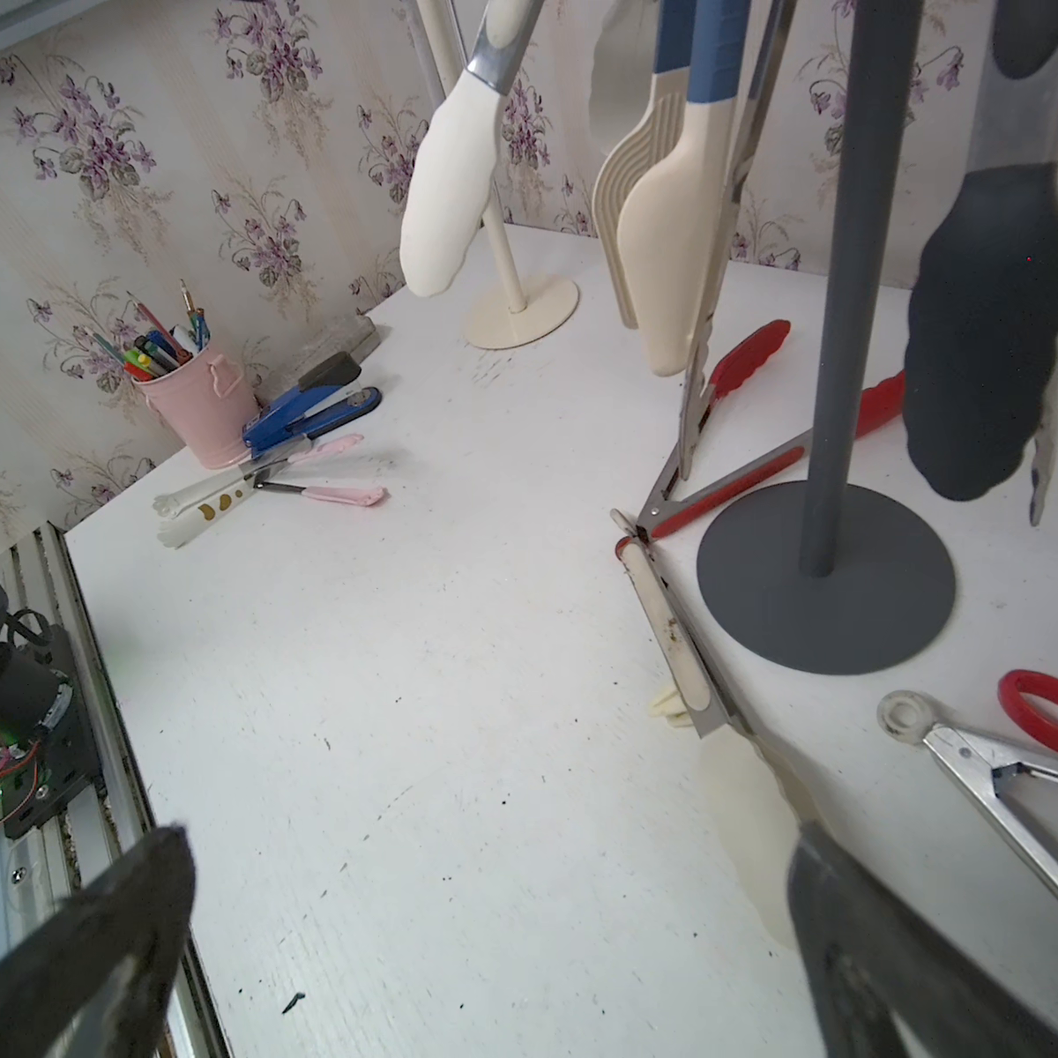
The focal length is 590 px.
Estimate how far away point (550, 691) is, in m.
0.377
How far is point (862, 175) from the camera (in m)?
0.210
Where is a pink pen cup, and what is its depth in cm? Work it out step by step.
Location: (204, 402)
Opposite edges: (173, 429), (250, 388)
Span in pixels = sqrt((250 - 173)^2 + (429 - 388)^2) = 87 px
Physical span: about 9.0 cm
Depth = focal length * physical span / span in pixels = 590 * 9.0 / 87 = 61.0 cm
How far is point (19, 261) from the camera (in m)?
0.626
